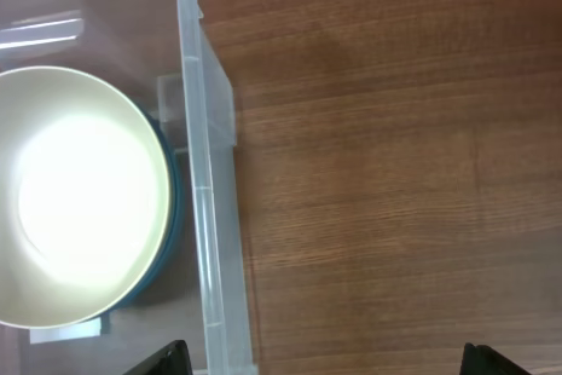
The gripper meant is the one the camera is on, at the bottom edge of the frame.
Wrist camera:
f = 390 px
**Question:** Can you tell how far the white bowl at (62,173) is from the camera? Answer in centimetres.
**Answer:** 35.3 cm

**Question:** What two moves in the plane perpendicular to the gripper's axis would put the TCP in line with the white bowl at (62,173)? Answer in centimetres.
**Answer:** left 25.1 cm; down 4.0 cm

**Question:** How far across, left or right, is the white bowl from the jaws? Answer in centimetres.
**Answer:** left 25.1 cm

